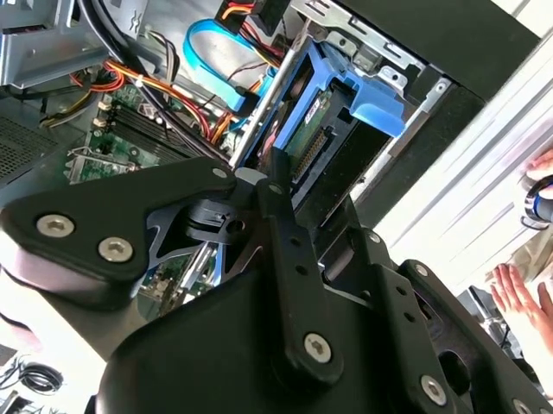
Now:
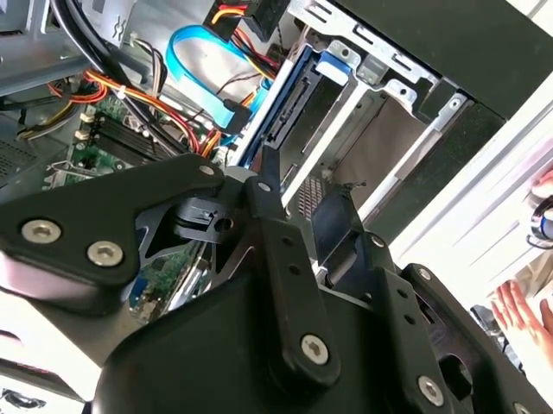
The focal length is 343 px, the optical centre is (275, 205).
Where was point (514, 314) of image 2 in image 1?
[512, 296]
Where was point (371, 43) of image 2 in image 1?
[365, 34]
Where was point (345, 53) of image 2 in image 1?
[342, 43]
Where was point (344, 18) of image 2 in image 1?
[340, 11]
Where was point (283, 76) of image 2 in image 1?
[287, 65]
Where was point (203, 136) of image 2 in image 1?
[213, 123]
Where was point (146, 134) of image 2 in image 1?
[160, 120]
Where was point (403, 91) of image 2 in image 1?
[394, 77]
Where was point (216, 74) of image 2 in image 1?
[225, 64]
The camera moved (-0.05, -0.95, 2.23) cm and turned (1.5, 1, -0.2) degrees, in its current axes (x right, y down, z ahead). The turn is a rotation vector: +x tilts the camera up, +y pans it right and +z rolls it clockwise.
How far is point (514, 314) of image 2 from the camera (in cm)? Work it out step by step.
Same point in image 1: (512, 296)
Lens distortion: small
Corrected for the turn = (512, 296) rotated by (-1.5, -1, 0.2) degrees = (505, 305)
Shift in x = 505 - 514 = -9 px, too small to triangulate
Depth ≈ 62.5 cm
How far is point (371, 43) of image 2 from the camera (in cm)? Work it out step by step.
Same point in image 1: (365, 34)
Lens distortion: small
Corrected for the turn = (365, 34) rotated by (-1.5, -1, 0.2) degrees = (358, 46)
Shift in x = 358 - 371 = -13 px
Pixels from centre = 358 - 275 = 83 px
Depth = (focal length * move right - pixels from centre * move ahead) / shift = (343 * (-0.05) - 83 * 2.23) / (-13) = (-17.15 - 185.09) / (-13) = -202.24 / (-13) = 15.6 cm
